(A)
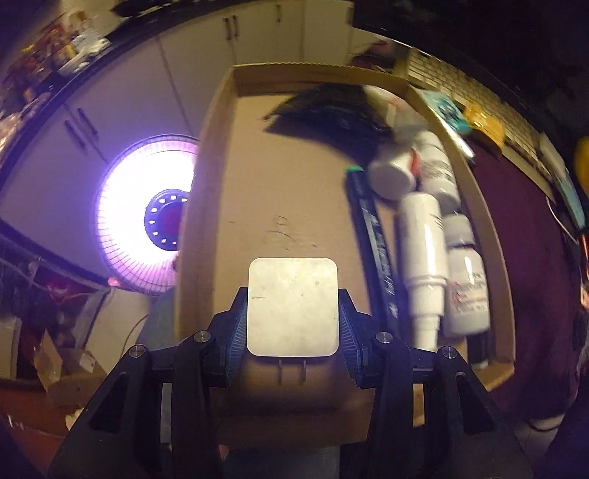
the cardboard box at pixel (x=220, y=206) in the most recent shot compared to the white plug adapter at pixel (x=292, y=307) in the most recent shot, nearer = The white plug adapter.
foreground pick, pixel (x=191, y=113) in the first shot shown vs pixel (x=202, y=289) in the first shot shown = Pixel (x=202, y=289) in the first shot shown.
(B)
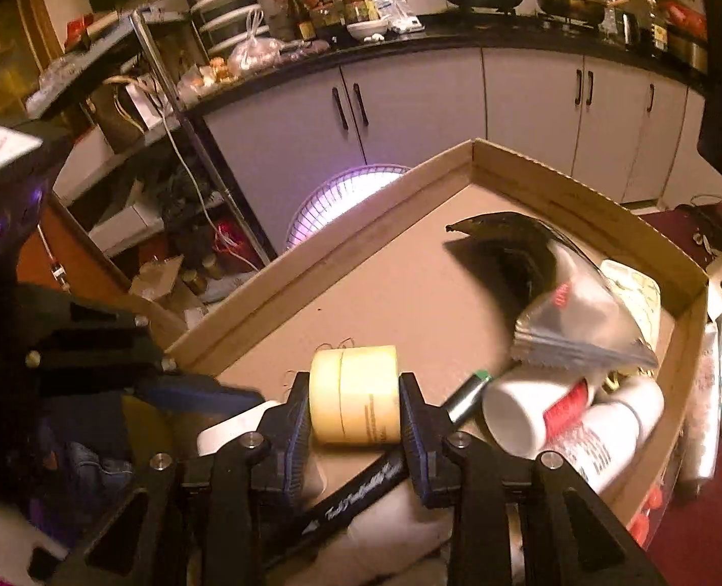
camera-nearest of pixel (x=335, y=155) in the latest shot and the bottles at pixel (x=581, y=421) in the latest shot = The bottles at pixel (x=581, y=421) in the latest shot.
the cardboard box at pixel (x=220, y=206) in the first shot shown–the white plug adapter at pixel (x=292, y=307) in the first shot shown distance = 9.2 cm.
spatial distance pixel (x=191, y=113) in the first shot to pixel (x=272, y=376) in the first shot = 105.0 cm.
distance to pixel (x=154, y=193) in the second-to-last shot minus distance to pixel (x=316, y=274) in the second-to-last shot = 37.7 cm.
